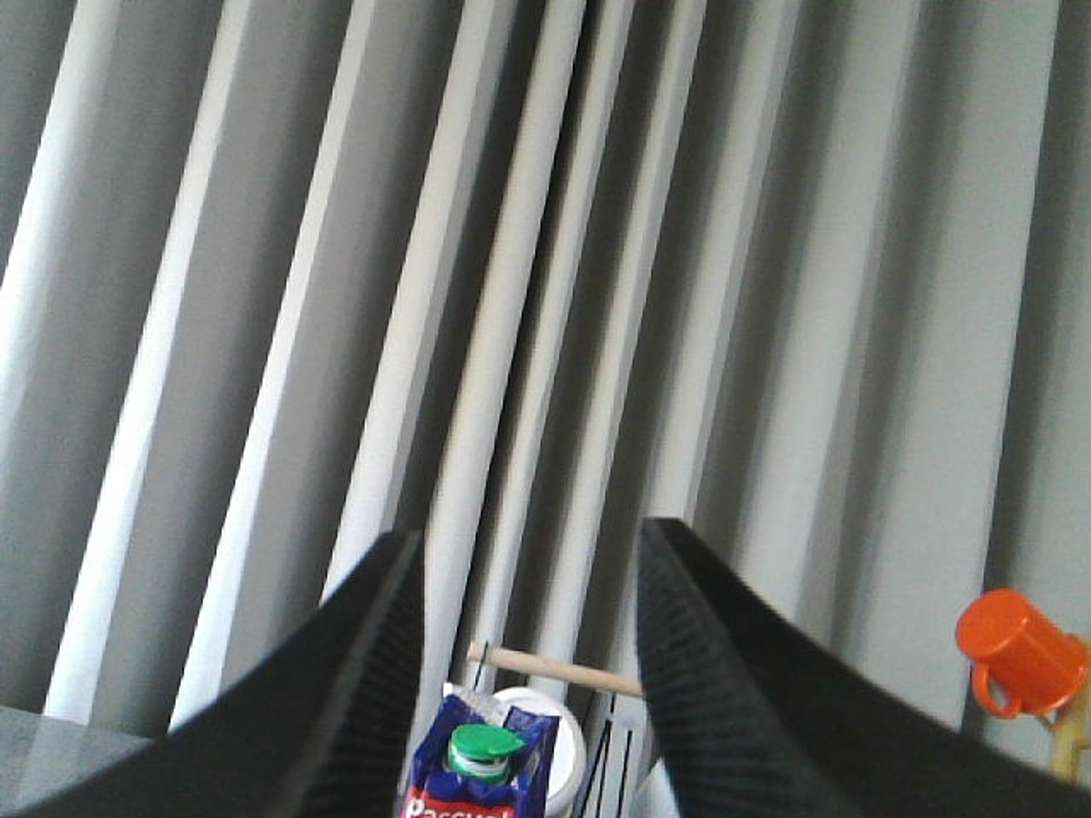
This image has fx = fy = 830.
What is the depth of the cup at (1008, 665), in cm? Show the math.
Physical size ≈ 9.1 cm
Opposite edges: (980, 703), (1046, 618)
Size in pixels = √((1046 − 980)² + (703 − 618)²) = 108 px
Distance from the camera = focal length × physical size ÷ size in pixels = 830 × 9.1 ÷ 108 = 69.9 cm
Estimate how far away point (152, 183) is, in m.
0.871
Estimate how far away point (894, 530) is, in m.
0.859
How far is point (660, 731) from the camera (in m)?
0.107
